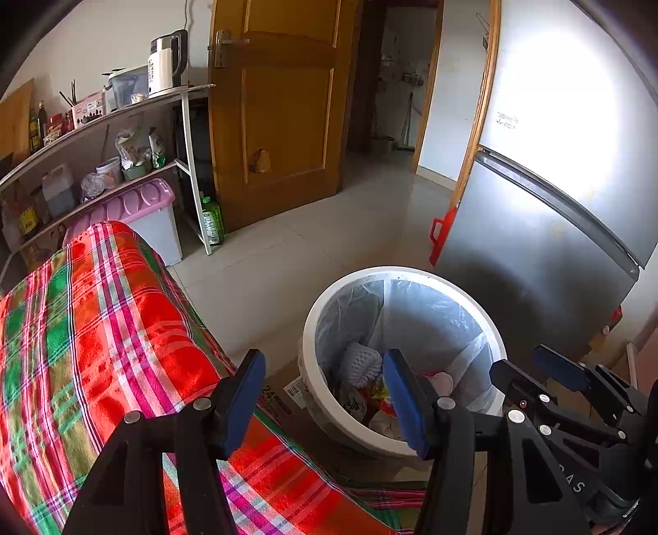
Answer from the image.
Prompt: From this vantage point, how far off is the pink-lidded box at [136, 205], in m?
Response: 0.750m

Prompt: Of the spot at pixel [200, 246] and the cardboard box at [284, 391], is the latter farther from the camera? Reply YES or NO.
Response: NO

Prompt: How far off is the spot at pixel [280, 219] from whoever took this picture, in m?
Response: 1.316m

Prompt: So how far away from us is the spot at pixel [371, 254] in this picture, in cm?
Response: 117.5cm

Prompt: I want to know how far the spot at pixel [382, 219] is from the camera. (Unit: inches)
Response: 56.2in

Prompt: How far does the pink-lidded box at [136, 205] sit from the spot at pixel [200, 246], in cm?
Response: 39.4cm

